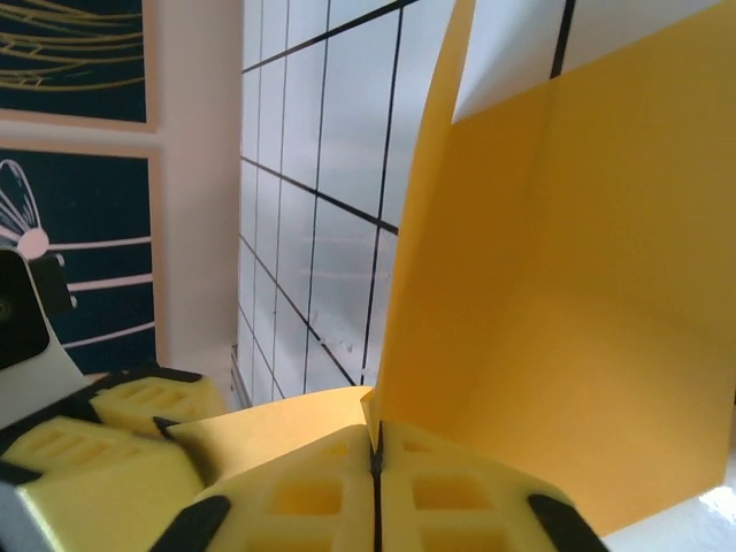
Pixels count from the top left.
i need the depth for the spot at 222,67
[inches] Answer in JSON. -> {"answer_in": 22.3}
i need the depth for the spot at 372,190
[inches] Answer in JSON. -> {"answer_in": 9.3}
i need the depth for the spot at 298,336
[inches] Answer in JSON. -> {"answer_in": 14.8}
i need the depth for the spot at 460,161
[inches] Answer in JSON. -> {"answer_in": 6.4}
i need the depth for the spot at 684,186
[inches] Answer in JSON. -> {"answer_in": 3.8}
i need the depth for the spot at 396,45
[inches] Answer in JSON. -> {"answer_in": 8.2}
